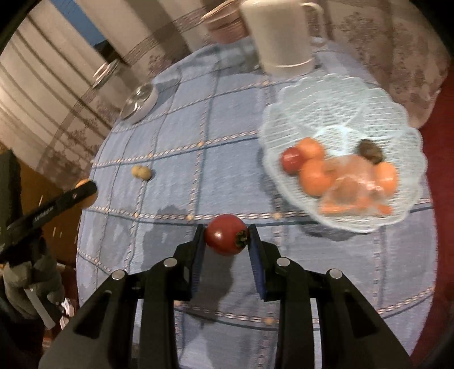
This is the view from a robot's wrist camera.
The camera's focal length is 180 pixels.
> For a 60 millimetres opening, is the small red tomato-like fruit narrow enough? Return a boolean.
True
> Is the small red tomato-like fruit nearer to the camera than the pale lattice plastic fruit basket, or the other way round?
The small red tomato-like fruit
